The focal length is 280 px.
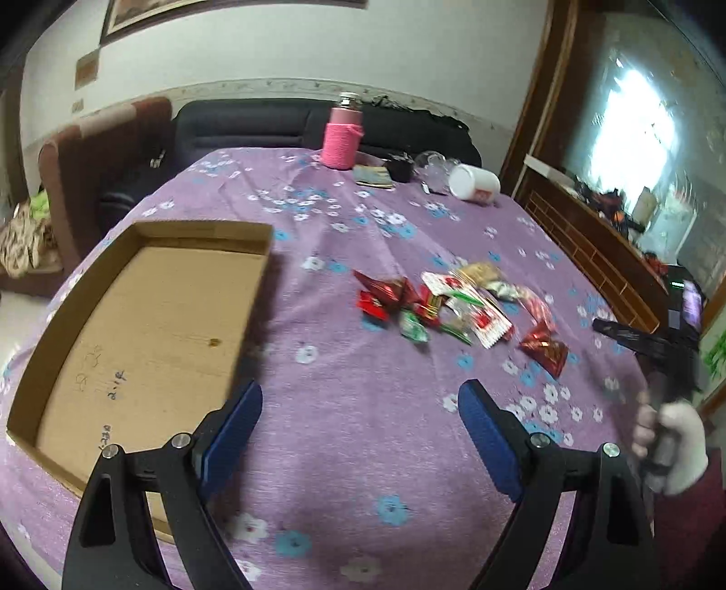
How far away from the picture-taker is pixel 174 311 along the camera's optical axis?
23.0 cm

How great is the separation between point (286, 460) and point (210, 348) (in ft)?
0.37

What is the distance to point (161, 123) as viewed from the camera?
3.575 ft

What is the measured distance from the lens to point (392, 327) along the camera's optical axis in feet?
0.89

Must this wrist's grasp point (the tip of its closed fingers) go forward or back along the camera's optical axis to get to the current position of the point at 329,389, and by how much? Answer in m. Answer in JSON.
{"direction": "forward", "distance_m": 0.084}

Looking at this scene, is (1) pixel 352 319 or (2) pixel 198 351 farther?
(1) pixel 352 319

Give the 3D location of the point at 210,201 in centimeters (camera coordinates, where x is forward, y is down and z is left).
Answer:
(37.6, -16.5, 23.8)

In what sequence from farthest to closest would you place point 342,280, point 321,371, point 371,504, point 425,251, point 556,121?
point 556,121 → point 425,251 → point 342,280 → point 321,371 → point 371,504

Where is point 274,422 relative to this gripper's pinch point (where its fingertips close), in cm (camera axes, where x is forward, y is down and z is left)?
(5.5, 5.1, 6.3)

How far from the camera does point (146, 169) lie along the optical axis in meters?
1.00

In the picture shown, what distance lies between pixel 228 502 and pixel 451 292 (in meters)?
0.29

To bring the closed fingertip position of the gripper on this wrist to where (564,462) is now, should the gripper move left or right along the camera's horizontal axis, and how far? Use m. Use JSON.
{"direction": "right", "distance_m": 0.059}

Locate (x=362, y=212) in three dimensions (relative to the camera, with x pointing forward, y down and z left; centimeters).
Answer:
(41.8, -14.4, -0.3)

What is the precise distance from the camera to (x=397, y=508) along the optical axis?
0.15 metres

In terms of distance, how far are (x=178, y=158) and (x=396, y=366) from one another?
5.458 ft

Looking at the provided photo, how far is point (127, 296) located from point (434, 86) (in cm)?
186.6

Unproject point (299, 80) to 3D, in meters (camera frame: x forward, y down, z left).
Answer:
(1.225, -1.328, 0.363)

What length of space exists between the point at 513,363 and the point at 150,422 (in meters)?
0.34

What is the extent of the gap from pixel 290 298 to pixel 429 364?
0.484 ft

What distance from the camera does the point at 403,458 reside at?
183 millimetres

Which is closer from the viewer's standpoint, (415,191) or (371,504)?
(371,504)

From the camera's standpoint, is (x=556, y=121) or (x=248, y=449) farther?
(x=556, y=121)

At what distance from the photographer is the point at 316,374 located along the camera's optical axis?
0.725 feet

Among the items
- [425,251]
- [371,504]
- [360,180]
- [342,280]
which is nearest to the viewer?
[371,504]

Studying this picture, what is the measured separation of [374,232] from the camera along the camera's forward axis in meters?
0.38

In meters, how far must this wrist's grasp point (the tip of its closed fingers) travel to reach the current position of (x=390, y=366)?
0.12

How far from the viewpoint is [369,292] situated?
27.9cm
